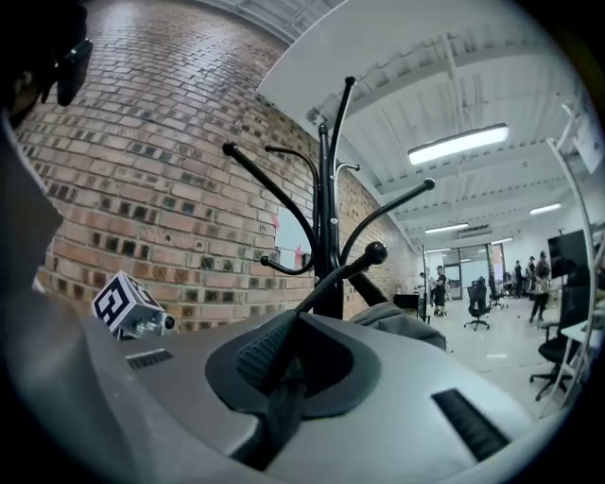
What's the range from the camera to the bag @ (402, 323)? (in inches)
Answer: Approximately 5.0 inches.
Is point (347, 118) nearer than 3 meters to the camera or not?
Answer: Yes
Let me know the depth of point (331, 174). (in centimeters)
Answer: Estimated at 26.9 centimeters.
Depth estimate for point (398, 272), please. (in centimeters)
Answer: Close to 236.0 centimeters.
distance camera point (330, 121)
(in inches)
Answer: Its depth is about 48.2 inches.
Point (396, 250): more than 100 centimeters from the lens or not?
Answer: Yes
